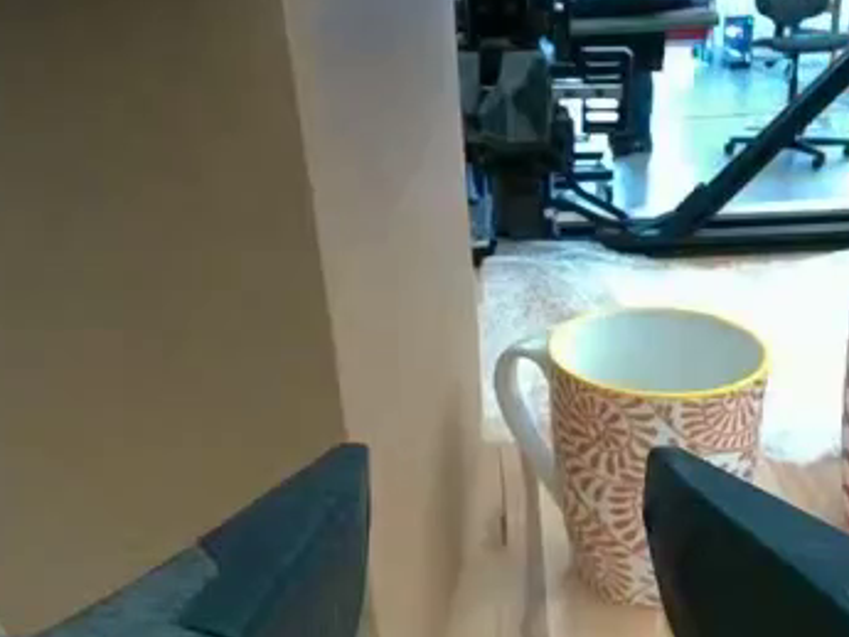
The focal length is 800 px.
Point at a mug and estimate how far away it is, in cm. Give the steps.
Pixel: (653, 372)
Edges: (550, 492), (763, 390)
Apparent span = sqrt((763 - 550)**2 + (492 - 390)**2) = 236 px
Actual span ~ 8.5 cm
Distance from the camera = focal length * actual span / apparent span = 800 * 8.5 / 236 = 28.8 cm
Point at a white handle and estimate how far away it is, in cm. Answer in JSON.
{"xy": [527, 350], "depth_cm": 29.1}
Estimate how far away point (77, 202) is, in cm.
15.4
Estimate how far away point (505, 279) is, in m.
0.63
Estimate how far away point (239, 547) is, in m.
0.07
